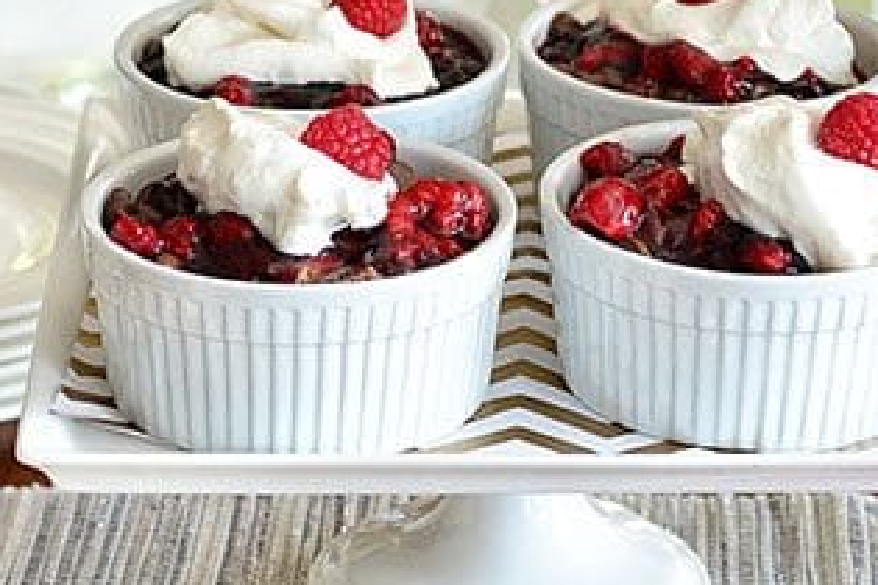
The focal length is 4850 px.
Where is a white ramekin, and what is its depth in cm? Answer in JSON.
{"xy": [299, 335], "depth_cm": 125.7}
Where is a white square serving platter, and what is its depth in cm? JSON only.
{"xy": [528, 396], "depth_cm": 131.5}
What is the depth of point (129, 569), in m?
1.406
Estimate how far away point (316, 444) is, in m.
1.265
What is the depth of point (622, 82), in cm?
140.7
